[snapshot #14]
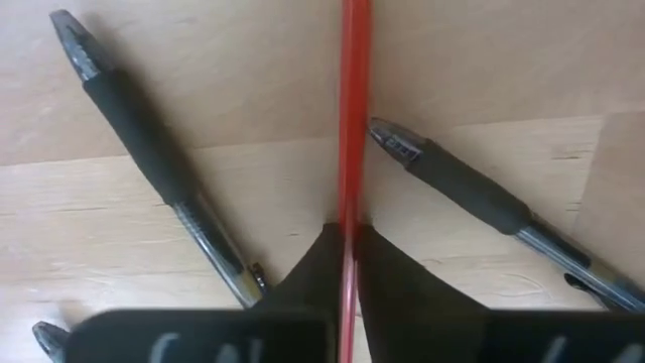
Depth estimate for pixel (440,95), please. 8.8 centimetres.
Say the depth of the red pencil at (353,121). 9.0 centimetres.
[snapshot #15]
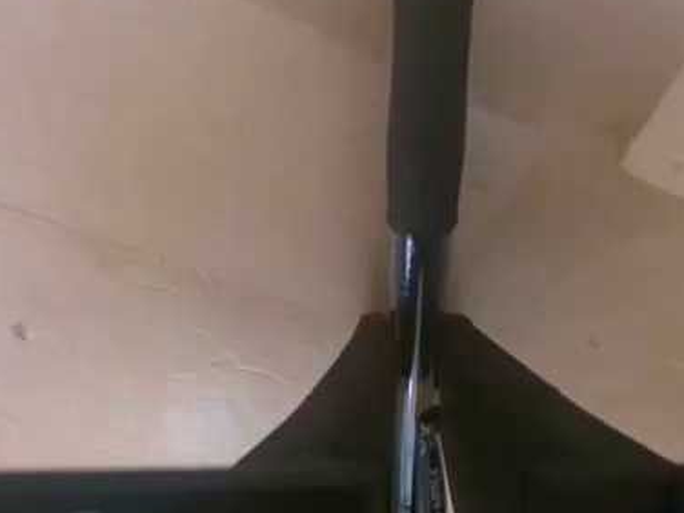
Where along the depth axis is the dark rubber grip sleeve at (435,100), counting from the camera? 8.6 centimetres.
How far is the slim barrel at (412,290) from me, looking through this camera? 10.2 centimetres.
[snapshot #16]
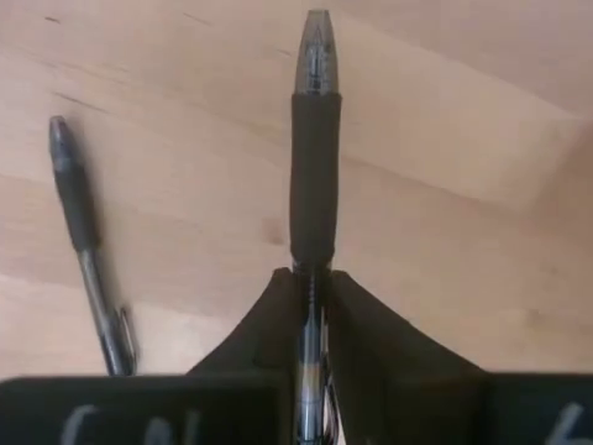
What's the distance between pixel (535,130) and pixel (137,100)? 15.6 centimetres.
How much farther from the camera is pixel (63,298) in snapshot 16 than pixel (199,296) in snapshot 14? 5.1 centimetres.
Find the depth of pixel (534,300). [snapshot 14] 11.9 centimetres.
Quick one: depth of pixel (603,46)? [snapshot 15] 8.9 centimetres.
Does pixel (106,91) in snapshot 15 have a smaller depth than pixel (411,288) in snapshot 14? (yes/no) No.
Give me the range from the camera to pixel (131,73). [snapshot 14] 9.0 centimetres.
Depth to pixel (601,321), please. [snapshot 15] 11.2 centimetres.
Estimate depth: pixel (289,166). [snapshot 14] 10.0 centimetres.
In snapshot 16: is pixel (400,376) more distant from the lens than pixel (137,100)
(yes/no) No.
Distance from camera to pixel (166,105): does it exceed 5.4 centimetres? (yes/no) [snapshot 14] Yes.
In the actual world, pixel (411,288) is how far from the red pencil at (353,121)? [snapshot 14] 4.7 centimetres.
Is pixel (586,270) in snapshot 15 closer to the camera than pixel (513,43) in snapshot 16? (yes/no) Yes.
